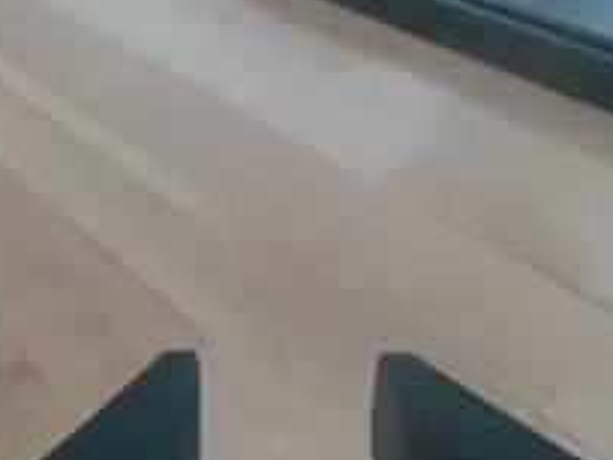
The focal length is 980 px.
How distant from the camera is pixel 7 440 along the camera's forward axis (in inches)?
10.23

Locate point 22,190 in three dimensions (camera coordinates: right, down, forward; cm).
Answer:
(-10.8, -1.5, 36.0)

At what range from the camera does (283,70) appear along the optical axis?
43.5 cm

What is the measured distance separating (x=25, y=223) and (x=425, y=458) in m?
0.278

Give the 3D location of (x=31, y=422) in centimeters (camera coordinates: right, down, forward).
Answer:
(-7.8, 5.4, 26.6)

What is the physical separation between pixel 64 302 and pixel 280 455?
94mm

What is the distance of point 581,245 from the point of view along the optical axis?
0.330m

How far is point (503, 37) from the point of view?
0.429 metres

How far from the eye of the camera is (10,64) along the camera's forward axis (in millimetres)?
446

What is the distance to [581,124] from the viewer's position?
1.282 ft

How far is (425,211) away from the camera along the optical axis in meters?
0.346

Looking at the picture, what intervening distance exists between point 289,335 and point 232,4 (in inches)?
9.75

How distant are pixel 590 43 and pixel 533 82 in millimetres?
27

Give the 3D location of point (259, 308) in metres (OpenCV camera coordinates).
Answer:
(-0.015, 0.024, 0.306)

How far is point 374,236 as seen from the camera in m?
0.335

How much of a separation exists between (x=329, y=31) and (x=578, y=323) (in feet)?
0.711

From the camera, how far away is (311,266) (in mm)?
323
